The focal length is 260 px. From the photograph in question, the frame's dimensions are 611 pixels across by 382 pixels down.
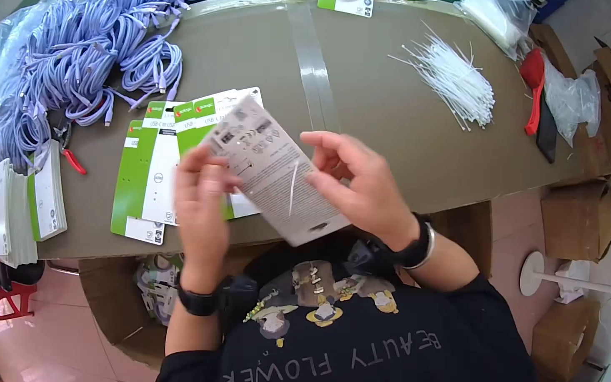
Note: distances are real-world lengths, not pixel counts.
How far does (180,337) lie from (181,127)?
294 millimetres

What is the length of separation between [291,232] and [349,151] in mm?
139

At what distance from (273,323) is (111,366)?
5.342 ft

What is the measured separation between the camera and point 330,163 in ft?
0.89

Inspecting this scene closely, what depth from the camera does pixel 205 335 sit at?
26.8cm

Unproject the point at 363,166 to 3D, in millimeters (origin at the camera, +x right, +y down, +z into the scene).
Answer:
(52, -22, 226)

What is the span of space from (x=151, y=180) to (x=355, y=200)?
28.2 cm

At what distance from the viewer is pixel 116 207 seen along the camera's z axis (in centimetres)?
31.1

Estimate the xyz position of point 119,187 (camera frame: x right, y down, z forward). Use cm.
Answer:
(-28.2, -0.8, 31.4)

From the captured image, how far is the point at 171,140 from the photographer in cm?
32.7

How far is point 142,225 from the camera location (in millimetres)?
313

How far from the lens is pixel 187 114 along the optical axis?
33.2cm

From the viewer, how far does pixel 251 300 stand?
0.28 m

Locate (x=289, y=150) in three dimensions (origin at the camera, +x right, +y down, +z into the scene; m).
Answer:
(-0.016, -0.041, 0.252)

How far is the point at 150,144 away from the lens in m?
0.32

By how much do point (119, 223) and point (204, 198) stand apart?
205 mm

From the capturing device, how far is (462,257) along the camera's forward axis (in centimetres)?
28.4
